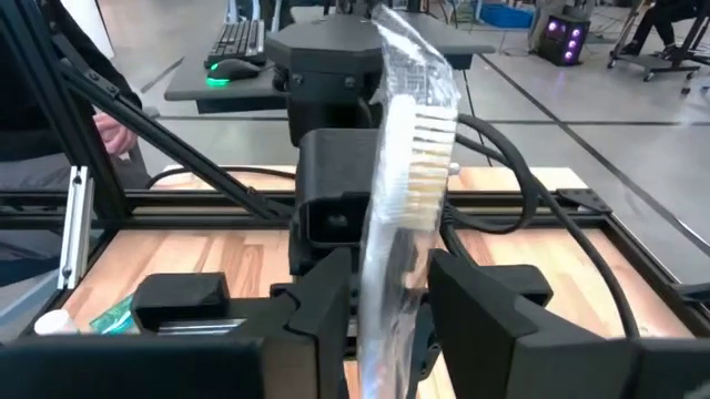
- Pixel x=315, y=203 or pixel x=374, y=381, farther from camera?
- pixel x=315, y=203
- Next: pixel x=227, y=82 or pixel x=501, y=84, which is closer to the camera?
- pixel x=227, y=82
- Based on this photo, what's the distance between pixel x=572, y=108 and pixel x=569, y=52?
- 1.339 m
- Which is farther away in this picture, pixel x=569, y=52 or pixel x=198, y=68?
- pixel x=569, y=52
- How far does the camera sit from pixel x=572, y=108?
- 3.179 m
